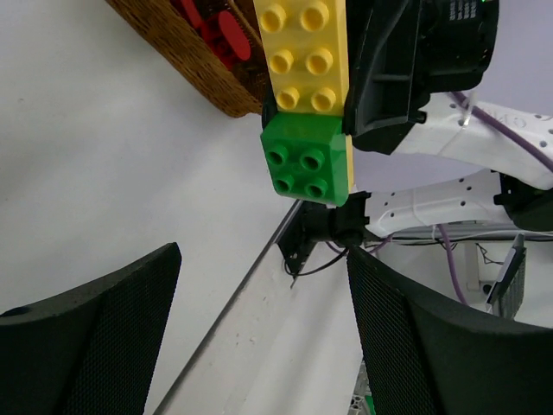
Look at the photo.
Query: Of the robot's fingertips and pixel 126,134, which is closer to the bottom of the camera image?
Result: The robot's fingertips are nearer the bottom of the camera image than pixel 126,134.
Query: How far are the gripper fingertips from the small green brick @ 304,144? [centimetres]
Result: Around 5.0 centimeters to the small green brick @ 304,144.
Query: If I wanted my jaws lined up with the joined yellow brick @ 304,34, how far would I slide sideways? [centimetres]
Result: Something like 1.5 centimeters to the right.
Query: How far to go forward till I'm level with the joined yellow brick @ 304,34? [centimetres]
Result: Something like 3.9 centimeters.
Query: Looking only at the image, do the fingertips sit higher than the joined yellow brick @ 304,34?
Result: No.
